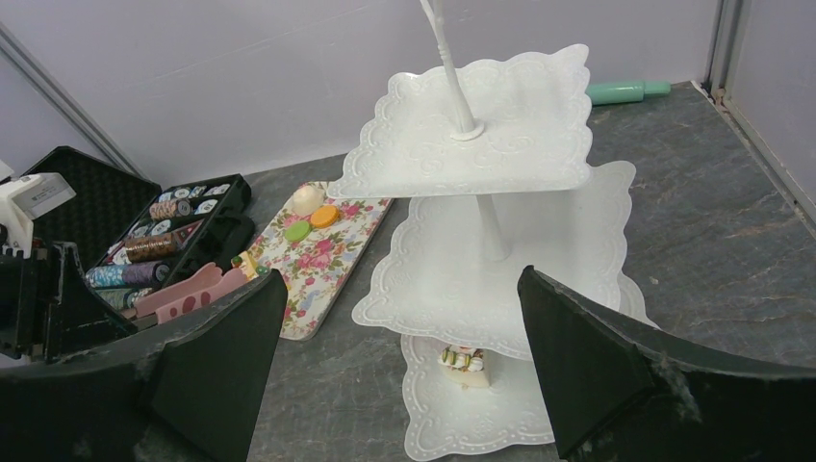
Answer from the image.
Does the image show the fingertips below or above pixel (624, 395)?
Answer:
Above.
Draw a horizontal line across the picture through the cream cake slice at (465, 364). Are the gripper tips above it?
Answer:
Yes.
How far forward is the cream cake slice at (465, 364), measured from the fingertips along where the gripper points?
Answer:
~6.9 centimetres.
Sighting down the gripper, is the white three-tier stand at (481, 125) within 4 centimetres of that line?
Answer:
No.
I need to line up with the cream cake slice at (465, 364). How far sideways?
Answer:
Right by 5.7 centimetres.
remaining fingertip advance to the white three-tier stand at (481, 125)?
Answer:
~14.3 centimetres.
